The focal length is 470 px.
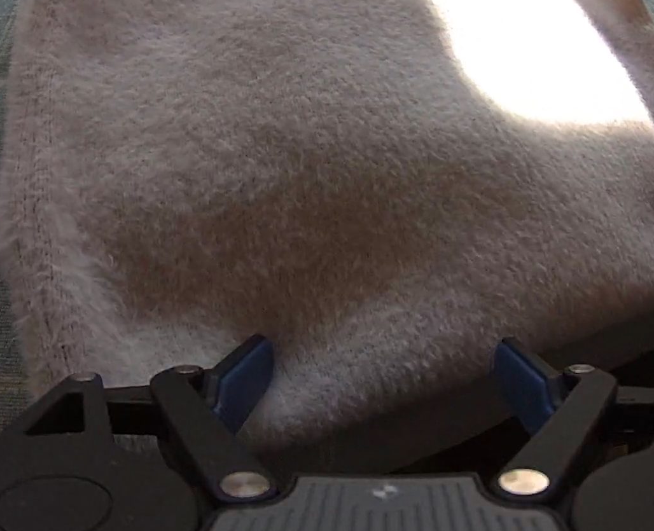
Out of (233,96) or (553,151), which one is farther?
(553,151)

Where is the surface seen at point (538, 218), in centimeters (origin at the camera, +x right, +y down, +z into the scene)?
(8.9, -1.9, 18.7)

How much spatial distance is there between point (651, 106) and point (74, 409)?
1.161 feet

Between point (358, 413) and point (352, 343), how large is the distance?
2.4 centimetres

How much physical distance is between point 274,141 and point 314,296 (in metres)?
0.058

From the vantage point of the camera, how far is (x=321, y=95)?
0.587 feet

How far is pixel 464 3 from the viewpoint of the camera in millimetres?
235

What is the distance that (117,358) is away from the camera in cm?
13.6

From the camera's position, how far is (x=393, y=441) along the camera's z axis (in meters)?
0.162

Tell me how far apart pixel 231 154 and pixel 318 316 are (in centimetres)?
6.4

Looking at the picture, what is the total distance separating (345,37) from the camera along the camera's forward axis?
0.196m

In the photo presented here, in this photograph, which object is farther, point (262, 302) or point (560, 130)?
point (560, 130)

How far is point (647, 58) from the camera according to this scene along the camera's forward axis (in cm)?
28.2

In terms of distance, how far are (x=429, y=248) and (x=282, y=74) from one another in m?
0.090

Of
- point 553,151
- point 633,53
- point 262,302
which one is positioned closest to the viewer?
point 262,302

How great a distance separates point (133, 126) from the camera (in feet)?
0.525

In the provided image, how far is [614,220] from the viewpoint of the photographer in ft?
0.662

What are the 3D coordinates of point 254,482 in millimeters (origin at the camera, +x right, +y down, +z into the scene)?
(-11, 33, 66)

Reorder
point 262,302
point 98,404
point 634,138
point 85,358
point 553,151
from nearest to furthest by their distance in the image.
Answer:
point 98,404, point 85,358, point 262,302, point 553,151, point 634,138

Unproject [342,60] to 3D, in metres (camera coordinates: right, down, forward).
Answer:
(0.005, -0.086, 0.189)

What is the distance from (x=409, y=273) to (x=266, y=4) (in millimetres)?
138

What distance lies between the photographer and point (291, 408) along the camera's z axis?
0.148 meters

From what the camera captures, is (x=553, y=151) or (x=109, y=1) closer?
(x=109, y=1)
